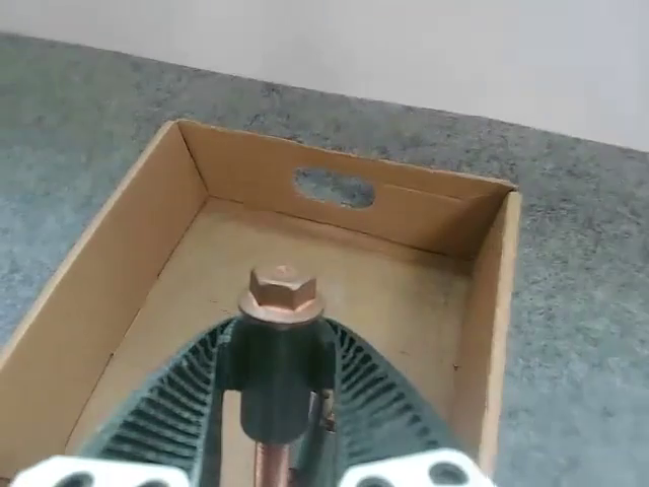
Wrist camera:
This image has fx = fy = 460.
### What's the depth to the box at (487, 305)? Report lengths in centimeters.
20 centimeters

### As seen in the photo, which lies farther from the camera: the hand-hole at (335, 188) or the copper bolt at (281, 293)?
the hand-hole

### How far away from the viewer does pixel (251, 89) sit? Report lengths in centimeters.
39 centimeters

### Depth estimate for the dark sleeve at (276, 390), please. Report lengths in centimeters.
11 centimeters

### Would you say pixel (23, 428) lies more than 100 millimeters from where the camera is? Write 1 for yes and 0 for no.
1

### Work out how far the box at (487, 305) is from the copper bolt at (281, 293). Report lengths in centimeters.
13 centimeters

